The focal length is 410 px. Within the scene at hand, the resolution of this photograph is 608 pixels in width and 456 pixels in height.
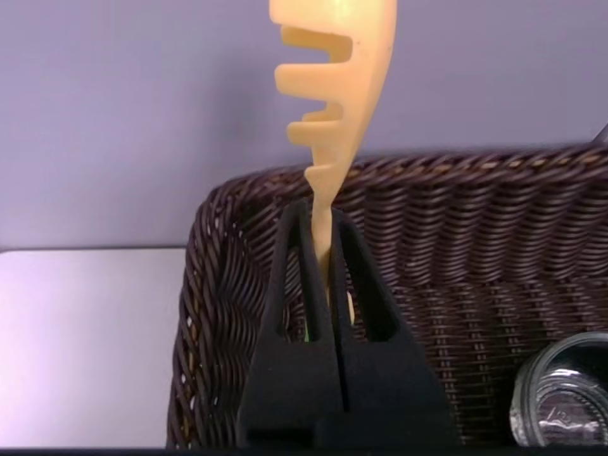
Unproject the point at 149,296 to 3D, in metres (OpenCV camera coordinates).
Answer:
(-0.111, 0.049, 0.285)

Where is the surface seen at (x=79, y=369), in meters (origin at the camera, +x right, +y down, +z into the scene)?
(-0.151, 0.095, 0.264)

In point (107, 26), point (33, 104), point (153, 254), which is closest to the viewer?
point (107, 26)

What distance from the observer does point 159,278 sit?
29.1cm

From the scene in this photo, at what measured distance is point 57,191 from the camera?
0.764 ft

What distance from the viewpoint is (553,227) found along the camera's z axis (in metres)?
0.225

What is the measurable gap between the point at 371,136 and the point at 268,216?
6.3 cm

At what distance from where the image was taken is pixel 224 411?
0.559ft

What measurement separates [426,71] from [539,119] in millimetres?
64

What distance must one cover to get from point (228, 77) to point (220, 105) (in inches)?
0.64

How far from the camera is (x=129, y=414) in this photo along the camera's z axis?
249 millimetres

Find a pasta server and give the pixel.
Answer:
(339,95)

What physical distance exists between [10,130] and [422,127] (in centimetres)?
19.2

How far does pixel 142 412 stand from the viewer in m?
0.249

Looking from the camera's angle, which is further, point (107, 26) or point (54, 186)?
point (54, 186)

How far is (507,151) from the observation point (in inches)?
7.56

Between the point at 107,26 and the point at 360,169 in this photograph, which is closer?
the point at 107,26

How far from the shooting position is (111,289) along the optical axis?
0.951 feet
